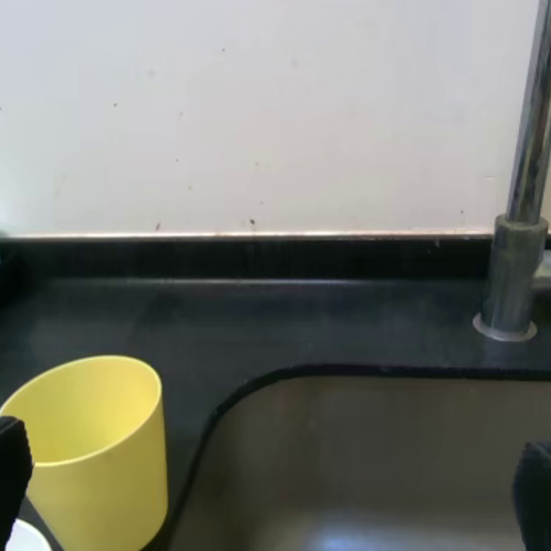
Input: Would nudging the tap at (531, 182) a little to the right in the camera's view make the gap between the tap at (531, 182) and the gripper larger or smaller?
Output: larger
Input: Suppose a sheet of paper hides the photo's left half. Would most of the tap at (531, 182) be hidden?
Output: no
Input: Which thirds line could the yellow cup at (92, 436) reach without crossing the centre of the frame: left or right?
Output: left
